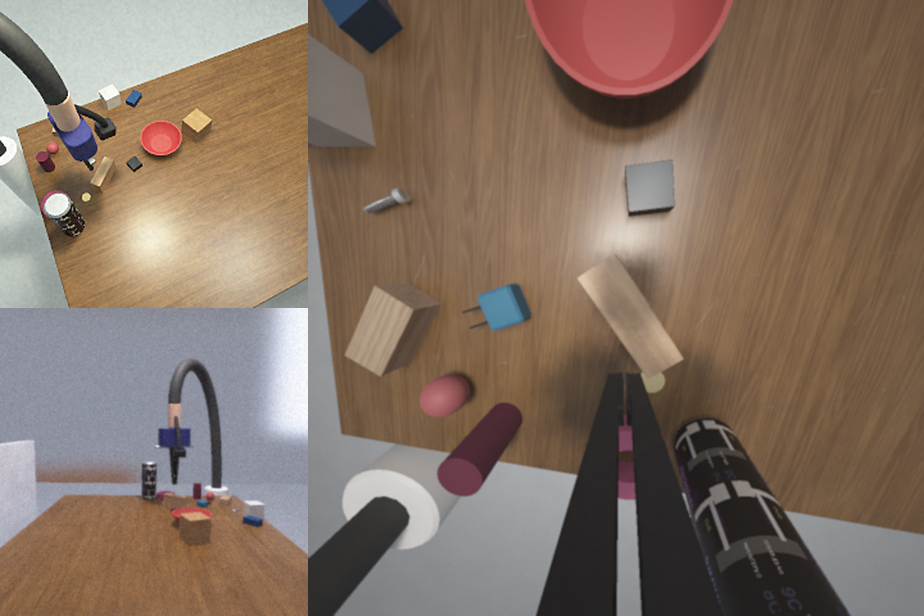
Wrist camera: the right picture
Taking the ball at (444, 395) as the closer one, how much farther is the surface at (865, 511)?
3.6cm behind.
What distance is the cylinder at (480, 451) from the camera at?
About 14.6cm.
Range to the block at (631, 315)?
It's 13.0cm away.
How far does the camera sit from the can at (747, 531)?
10.6cm.
